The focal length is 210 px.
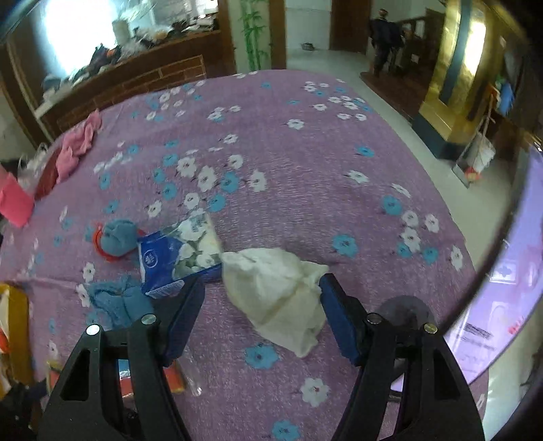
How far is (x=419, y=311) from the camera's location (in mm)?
130

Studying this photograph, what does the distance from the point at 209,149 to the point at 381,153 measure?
0.219 metres

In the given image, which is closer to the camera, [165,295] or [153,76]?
[165,295]

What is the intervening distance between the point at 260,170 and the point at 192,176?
0.244 ft

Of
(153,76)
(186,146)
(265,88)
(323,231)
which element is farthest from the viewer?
(153,76)

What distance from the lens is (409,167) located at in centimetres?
21.7

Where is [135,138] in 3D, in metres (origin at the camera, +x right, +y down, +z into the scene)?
(-0.206, -0.138, 0.279)

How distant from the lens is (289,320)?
12.0 cm

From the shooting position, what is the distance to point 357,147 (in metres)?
0.235

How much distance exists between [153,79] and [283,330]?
1037 mm

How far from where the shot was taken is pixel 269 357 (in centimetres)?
12.6

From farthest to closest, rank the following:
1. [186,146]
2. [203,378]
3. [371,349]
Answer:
1. [186,146]
2. [203,378]
3. [371,349]

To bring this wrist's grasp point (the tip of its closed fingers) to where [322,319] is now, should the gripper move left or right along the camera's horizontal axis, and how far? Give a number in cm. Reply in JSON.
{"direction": "right", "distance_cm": 3.9}

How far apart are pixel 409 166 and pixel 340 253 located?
173 millimetres

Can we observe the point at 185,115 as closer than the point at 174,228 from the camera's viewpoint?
No

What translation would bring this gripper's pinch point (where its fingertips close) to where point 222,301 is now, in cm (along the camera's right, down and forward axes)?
(-3.1, 2.4, 2.1)

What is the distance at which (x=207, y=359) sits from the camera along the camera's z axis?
0.416 feet

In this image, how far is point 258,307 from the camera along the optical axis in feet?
0.405

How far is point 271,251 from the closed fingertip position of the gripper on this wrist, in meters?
0.020

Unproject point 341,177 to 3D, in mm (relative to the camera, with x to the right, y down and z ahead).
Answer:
(86, -48, 208)

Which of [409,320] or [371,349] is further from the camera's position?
[409,320]

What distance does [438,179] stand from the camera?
1.103m

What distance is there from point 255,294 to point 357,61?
12.763 ft

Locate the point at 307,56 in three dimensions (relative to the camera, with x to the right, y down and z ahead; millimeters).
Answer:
(722, -2582, 2431)

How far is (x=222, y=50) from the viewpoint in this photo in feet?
2.208

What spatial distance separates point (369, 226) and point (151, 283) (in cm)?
19.2

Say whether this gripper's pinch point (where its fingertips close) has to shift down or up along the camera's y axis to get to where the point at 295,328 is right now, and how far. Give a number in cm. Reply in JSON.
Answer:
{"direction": "down", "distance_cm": 3.0}
